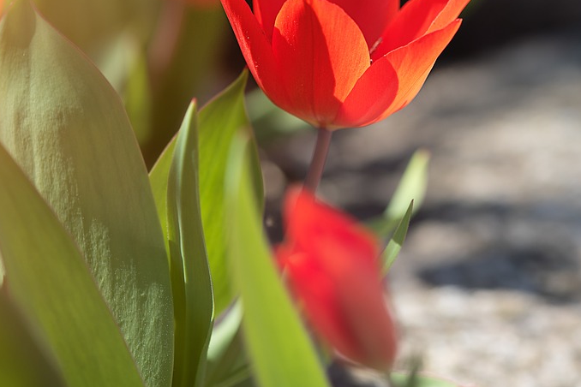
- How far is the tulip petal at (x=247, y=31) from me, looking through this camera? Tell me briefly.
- Its depth is about 39.8 centimeters.
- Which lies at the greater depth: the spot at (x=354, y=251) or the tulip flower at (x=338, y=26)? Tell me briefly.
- That would be the tulip flower at (x=338, y=26).
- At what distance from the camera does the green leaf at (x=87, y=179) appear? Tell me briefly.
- I'd estimate 41.6 centimeters.
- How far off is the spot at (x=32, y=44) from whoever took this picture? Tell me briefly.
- I'd estimate 41.9 centimeters.
